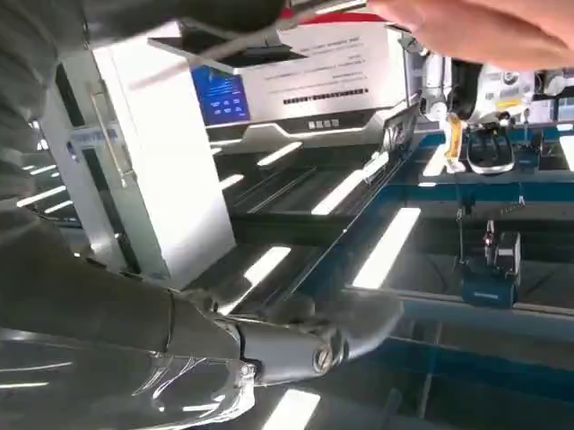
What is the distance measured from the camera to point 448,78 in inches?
68.13

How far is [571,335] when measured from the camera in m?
2.030

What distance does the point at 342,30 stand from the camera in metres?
5.403

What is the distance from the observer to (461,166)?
1948 millimetres

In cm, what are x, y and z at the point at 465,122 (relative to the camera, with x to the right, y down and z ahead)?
(83.2, -43.4, 178.6)

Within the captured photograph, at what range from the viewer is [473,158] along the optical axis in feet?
6.254

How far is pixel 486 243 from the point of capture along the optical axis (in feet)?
6.733

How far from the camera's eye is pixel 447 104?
1.765 meters

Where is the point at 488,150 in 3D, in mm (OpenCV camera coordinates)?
(983, -318, 1862)

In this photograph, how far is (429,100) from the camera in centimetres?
174.4

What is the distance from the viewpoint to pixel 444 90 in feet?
5.663
